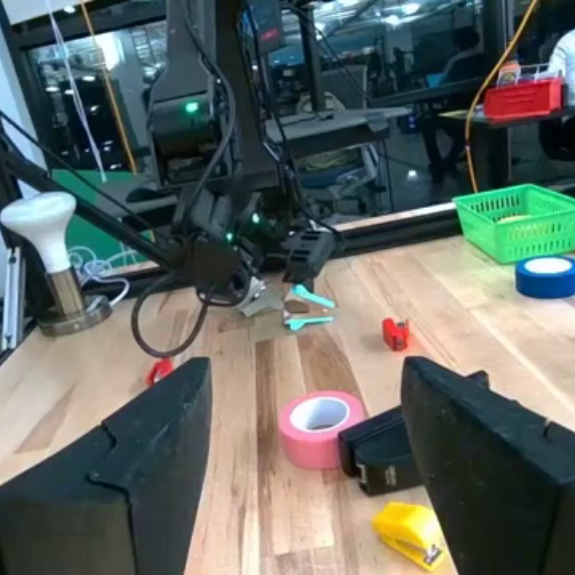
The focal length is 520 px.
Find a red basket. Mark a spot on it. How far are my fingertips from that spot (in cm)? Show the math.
Where the fingertips would meet: pixel (317, 379), depth: about 10.9 cm
Red basket: pixel (531, 98), depth: about 221.8 cm
Ahead = object depth - fingertip depth = 221.8 - 10.9 = 210.9 cm
Right of the fingertips: about 112.8 cm
Down from the fingertips: about -85.4 cm
Total distance = sqrt(ahead^2 + right^2 + down^2) = sqrt(210.9^2 + 112.8^2 + (-85.4)^2) = 254.0 cm
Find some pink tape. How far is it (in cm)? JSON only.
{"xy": [321, 414], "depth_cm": 37.2}
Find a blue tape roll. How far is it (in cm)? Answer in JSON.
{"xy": [548, 277], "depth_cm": 51.6}
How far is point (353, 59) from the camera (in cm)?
326.1
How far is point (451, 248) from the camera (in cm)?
70.7
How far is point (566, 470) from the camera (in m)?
0.06
